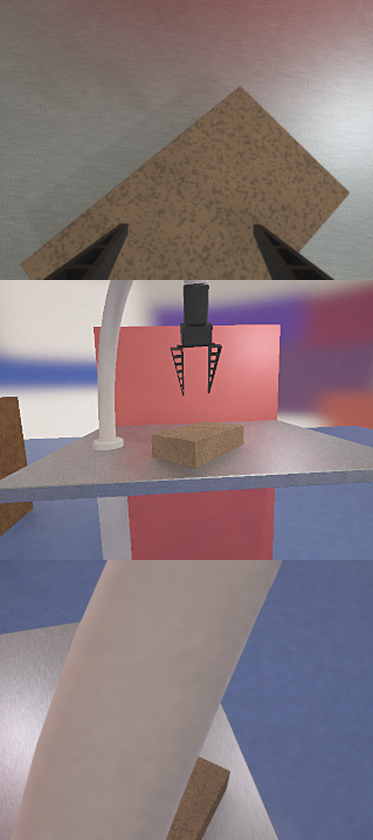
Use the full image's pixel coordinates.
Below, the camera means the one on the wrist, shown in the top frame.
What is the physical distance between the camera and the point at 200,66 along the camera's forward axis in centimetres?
36.6

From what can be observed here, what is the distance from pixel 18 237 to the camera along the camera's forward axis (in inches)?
11.71

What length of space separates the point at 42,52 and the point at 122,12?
10.9cm

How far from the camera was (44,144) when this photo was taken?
0.326m

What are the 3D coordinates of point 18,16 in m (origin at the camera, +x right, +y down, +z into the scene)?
(-0.208, -0.154, 0.375)

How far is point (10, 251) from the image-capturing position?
0.294 m

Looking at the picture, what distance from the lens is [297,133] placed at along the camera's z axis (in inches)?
13.54

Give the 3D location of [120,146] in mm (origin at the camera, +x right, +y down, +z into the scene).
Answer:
(-69, 7, 329)

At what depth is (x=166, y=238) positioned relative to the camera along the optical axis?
246mm

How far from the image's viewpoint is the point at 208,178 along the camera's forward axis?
0.263 m

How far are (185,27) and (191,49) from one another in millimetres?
35

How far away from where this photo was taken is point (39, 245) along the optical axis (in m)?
0.296
